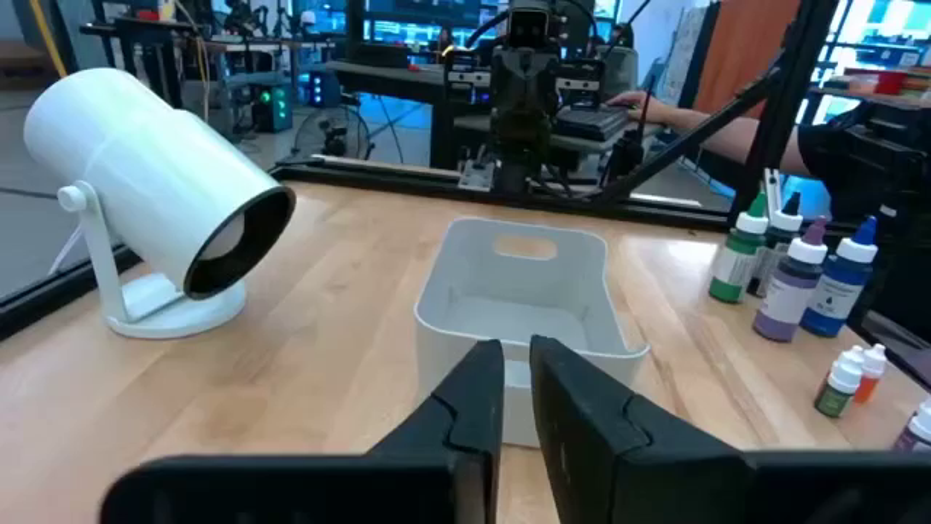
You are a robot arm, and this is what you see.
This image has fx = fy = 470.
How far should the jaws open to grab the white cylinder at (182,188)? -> I'd estimate 101mm.
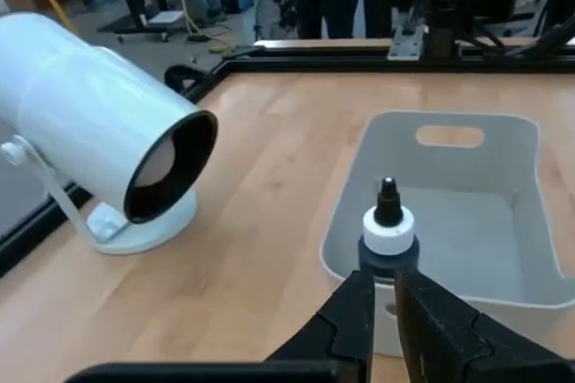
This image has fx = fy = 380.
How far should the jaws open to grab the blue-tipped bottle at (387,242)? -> I'd estimate 26mm.
